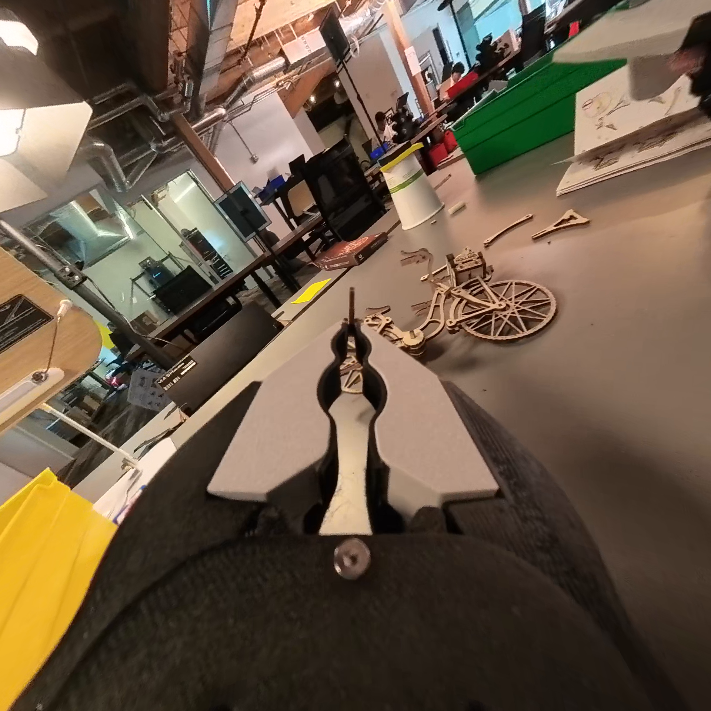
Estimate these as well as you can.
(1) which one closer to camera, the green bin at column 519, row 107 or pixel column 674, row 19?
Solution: pixel column 674, row 19
